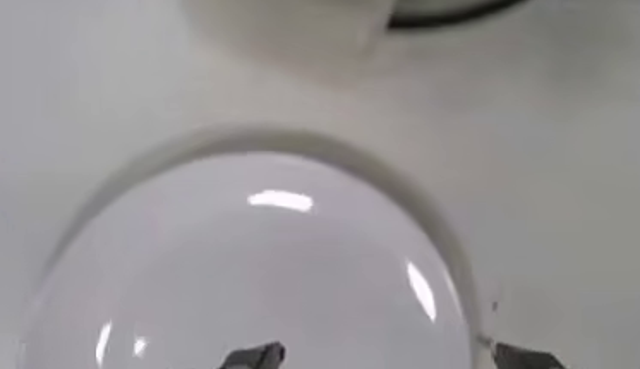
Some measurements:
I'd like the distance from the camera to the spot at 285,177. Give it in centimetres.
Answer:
Close to 41.0 cm.
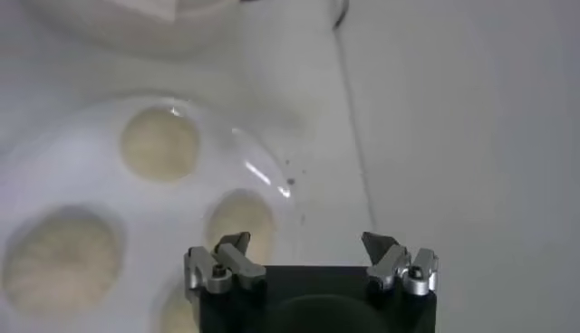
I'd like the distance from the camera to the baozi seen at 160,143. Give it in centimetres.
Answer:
Close to 32.3 cm.
